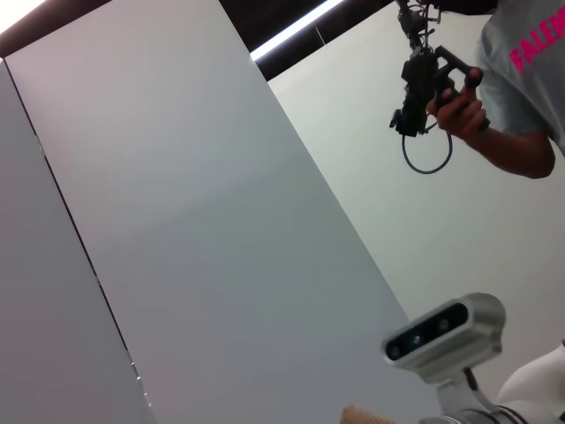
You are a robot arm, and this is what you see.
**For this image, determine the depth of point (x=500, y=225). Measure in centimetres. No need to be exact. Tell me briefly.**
Point (x=500, y=225) lies at roughly 234 cm from the camera.

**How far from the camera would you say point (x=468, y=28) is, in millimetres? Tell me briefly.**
The distance between the lens and point (x=468, y=28) is 2687 mm.

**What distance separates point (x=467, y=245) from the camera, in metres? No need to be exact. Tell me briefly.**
The distance from the camera to point (x=467, y=245) is 2.36 m.

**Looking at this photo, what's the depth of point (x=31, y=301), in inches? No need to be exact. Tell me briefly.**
The distance from the camera to point (x=31, y=301) is 29 in.

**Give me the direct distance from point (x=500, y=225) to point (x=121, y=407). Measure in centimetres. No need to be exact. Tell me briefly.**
The direct distance between point (x=500, y=225) and point (x=121, y=407) works out to 197 cm.

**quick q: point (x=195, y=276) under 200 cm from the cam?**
yes

